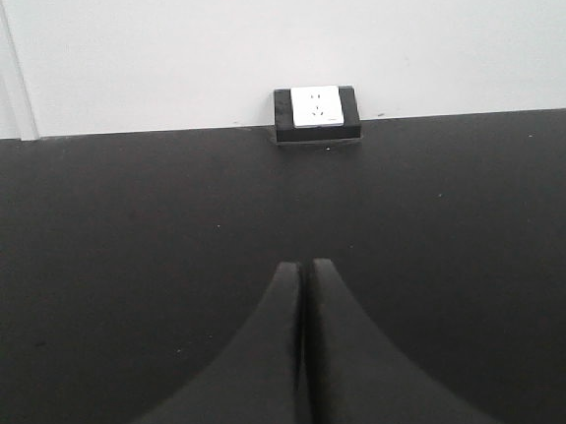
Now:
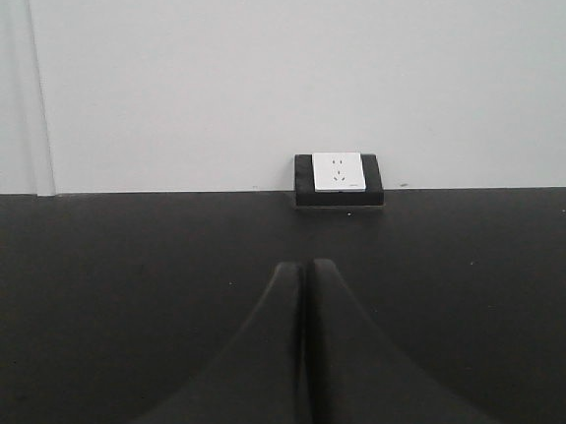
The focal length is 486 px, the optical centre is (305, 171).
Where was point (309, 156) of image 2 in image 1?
[288, 91]
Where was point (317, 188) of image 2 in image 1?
[296, 124]
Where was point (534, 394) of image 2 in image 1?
[487, 317]
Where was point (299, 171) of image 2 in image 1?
[279, 107]
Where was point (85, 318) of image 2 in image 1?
[86, 266]
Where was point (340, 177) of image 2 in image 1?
[318, 112]
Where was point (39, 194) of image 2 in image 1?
[23, 138]
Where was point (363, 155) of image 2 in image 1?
[341, 88]
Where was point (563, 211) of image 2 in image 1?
[530, 136]
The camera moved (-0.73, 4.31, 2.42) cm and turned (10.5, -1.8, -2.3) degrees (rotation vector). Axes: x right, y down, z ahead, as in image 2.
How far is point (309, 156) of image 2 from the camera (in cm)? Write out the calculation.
Same point in image 1: (288, 91)
Lens distortion: small
With the camera's turn undone = (288, 91) rotated by (-10.5, 1.8, 2.3) degrees = (305, 180)
Disparity in y = 180 - 156 = 24 px
Pixels from centre = 180 - 171 = 9 px
Depth = (focal length * move down - pixels from centre * move ahead) / disparity = (486 * 4.31 - 9 * 2.42) / 24 = (2094.66 - 21.78) / 24 = 2072.88 / 24 = 86.4 cm
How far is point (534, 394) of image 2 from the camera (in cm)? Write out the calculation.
Same point in image 1: (487, 317)
Lens distortion: small
With the camera's turn undone = (487, 317) rotated by (-10.5, 1.8, 2.3) degrees = (511, 432)
Disparity in y = 432 - 394 = 38 px
Pixels from centre = 432 - 171 = 261 px
Depth = (focal length * move down - pixels from centre * move ahead) / disparity = (486 * 4.31 - 261 * 2.42) / 38 = (2094.66 - 631.62) / 38 = 1463.04 / 38 = 38.5 cm
